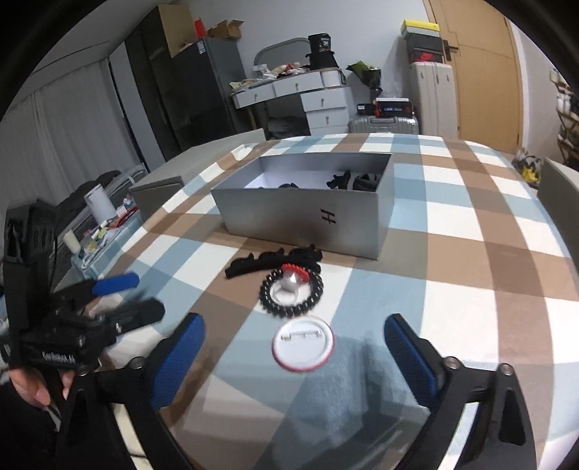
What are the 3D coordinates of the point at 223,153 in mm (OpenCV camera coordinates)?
(-193, -260, 534)

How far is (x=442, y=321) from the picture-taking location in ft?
0.412

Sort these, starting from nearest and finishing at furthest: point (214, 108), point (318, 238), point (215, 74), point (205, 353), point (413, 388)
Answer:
1. point (413, 388)
2. point (205, 353)
3. point (318, 238)
4. point (215, 74)
5. point (214, 108)

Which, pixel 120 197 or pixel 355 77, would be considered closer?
pixel 120 197

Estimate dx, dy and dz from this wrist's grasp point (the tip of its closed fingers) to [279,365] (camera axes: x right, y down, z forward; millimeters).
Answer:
(-12, 40, 6)

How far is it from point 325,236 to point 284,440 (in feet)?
0.532

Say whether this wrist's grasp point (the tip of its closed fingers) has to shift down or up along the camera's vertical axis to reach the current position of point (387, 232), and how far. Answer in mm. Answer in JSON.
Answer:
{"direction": "up", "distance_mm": 55}

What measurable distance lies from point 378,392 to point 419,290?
0.083 m

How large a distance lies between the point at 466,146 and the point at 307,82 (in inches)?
56.08

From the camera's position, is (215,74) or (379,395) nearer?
(379,395)

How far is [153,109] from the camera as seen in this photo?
1.869 m

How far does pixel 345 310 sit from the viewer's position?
0.514ft

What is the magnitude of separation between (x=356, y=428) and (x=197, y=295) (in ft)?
0.593

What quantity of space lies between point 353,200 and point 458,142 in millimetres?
465

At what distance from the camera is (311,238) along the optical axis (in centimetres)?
20.6

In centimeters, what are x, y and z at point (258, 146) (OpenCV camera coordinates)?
(-10.9, -30.7, 60.0)

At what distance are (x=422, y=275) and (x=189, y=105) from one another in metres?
2.456

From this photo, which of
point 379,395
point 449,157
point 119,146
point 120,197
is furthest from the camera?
point 119,146

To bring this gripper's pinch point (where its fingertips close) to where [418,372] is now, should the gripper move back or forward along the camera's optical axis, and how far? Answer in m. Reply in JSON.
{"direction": "back", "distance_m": 0.061}

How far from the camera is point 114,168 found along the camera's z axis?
230.0 centimetres

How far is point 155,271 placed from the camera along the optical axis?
0.836ft

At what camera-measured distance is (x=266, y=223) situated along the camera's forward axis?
0.224 m

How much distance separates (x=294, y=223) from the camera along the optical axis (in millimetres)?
205

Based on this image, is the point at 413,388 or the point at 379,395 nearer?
the point at 413,388

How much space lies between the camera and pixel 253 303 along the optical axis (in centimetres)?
18.1

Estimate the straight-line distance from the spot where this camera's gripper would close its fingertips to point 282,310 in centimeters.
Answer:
3.8

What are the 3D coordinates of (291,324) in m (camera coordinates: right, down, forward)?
(-0.003, 0.053, 0.154)
